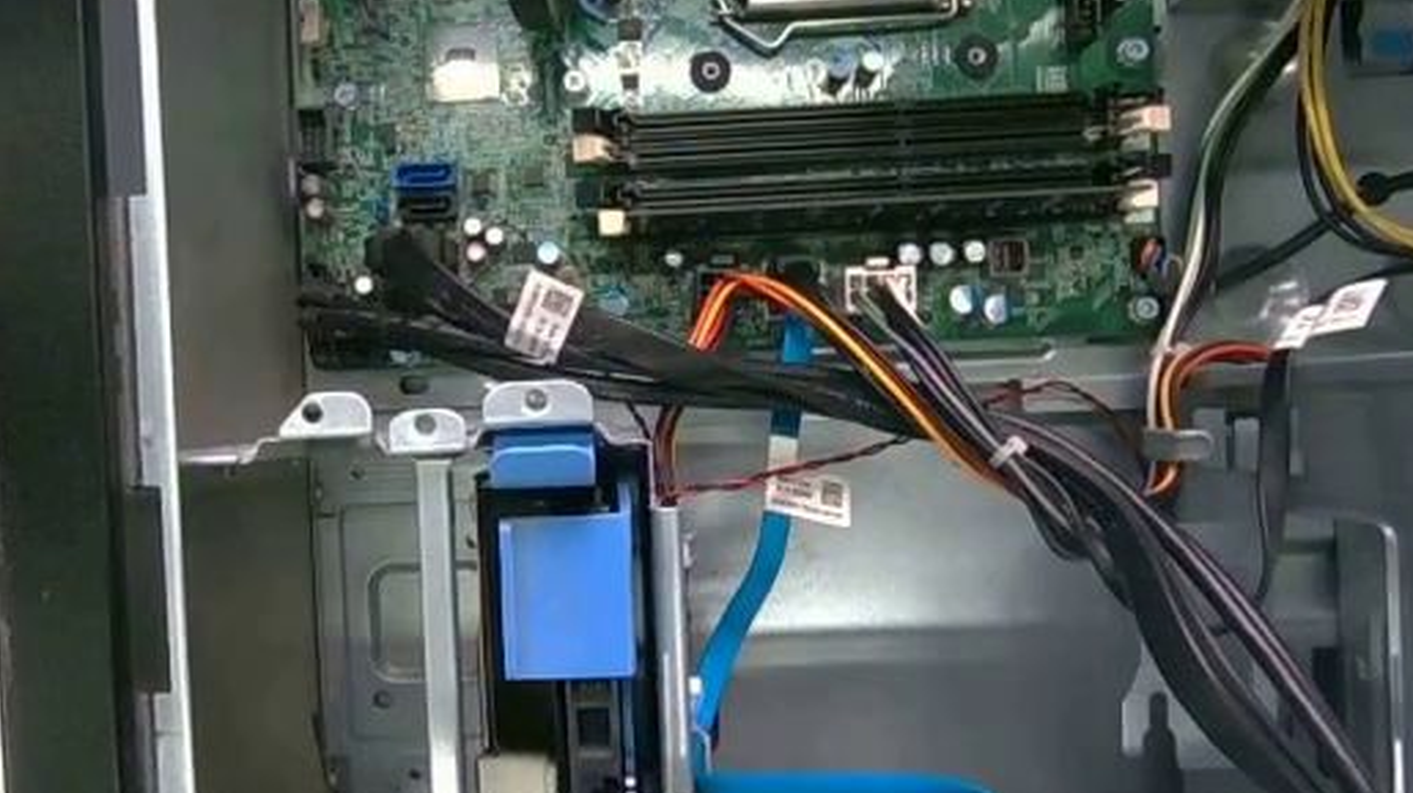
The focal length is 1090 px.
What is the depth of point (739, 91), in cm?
31.1
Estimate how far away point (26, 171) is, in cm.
16.1
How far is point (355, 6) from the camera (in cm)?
31.6
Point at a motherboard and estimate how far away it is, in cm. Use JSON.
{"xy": [648, 26], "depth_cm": 31.2}
